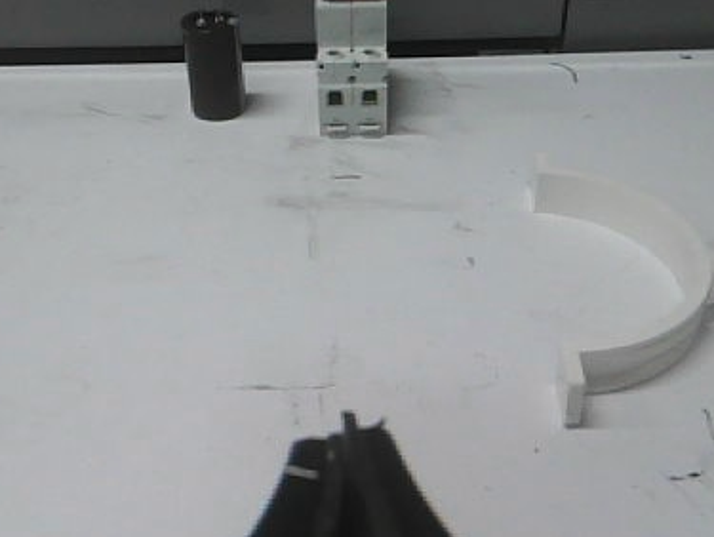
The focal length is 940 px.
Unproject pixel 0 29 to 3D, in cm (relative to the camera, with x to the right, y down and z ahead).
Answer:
(-21.1, -14.2, 55.1)

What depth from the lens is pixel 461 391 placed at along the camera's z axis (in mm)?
335

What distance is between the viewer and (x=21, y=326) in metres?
0.37

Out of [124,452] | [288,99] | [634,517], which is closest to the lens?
[634,517]

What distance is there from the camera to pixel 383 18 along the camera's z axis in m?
0.46

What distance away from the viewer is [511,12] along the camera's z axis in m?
0.55

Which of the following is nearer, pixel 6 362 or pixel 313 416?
pixel 313 416

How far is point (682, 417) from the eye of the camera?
324mm

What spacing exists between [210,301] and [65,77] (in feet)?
0.78

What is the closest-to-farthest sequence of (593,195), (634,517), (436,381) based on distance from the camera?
(634,517) → (436,381) → (593,195)

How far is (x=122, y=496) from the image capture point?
29.9 centimetres

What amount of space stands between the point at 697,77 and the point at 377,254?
0.24 metres

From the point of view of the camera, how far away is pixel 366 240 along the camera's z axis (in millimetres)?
410

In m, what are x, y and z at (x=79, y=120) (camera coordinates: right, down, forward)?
(-0.150, -0.080, 0.501)

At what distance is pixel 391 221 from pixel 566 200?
0.08 meters

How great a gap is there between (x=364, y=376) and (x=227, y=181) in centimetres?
15.0

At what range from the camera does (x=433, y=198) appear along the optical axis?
435mm

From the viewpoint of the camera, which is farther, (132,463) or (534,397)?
(534,397)

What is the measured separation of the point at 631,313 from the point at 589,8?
0.807 ft

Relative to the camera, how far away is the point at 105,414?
12.89 inches

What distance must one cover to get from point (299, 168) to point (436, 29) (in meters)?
0.15

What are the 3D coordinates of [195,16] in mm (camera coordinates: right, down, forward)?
(-84, -131, 482)
